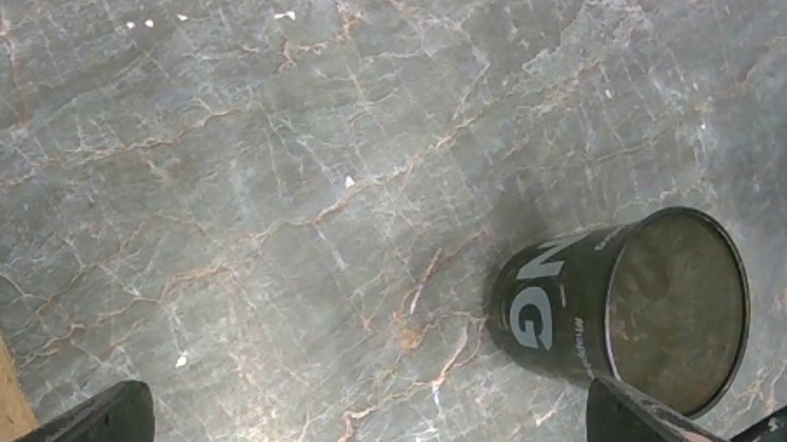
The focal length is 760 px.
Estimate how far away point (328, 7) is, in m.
0.328
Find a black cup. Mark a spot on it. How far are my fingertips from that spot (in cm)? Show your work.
Where the fingertips would meet: pixel (365, 394), depth ≈ 14.9 cm
Black cup: pixel (617, 305), depth ≈ 29.0 cm
Forward = object depth - fingertip depth = 29.0 - 14.9 = 14.1 cm
Right of the fingertips ≈ 9.5 cm
Down from the fingertips ≈ -1.6 cm
Total distance = √(forward² + right² + down²) = √(14.1² + 9.5² + (-1.6)²) = 17.1 cm
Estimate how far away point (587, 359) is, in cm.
30.1
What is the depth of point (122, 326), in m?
0.290
